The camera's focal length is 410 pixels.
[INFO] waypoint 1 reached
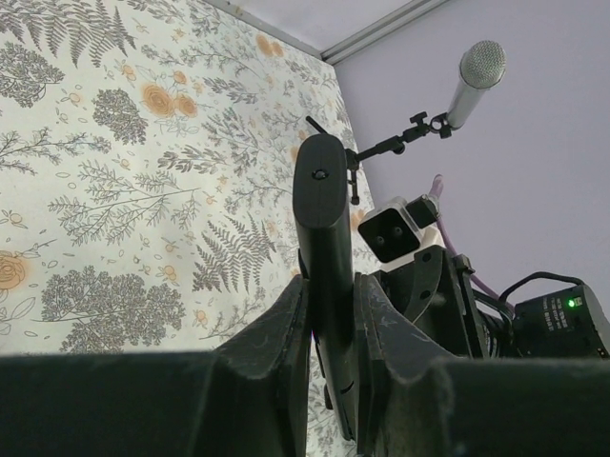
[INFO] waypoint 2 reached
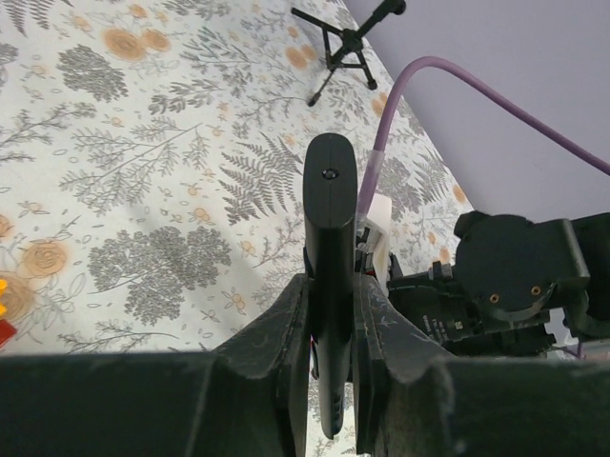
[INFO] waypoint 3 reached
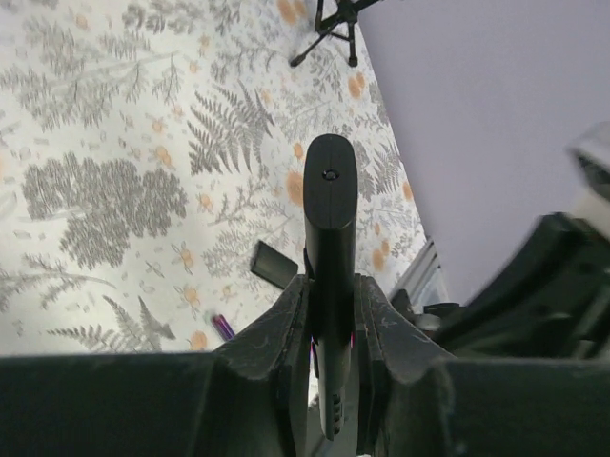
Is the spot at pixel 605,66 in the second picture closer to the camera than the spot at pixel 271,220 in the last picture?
No
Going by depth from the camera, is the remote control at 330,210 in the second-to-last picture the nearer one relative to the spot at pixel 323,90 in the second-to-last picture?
Yes
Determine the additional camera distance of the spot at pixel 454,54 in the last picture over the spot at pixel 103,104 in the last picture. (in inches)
Approximately 15.0 in
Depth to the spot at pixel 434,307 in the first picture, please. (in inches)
Approximately 10.2 in
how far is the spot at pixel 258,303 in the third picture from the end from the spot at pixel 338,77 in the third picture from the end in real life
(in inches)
Approximately 24.6 in
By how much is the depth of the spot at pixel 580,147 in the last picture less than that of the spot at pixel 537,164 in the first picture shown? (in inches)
20.3 in
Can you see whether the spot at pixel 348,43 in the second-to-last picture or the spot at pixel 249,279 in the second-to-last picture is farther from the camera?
The spot at pixel 348,43 in the second-to-last picture
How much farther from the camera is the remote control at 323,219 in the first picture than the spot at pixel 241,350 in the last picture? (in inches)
0.8 in
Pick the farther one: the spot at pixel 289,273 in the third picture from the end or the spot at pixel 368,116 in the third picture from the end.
The spot at pixel 368,116 in the third picture from the end
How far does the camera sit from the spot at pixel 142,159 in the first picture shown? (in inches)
Approximately 17.8 in
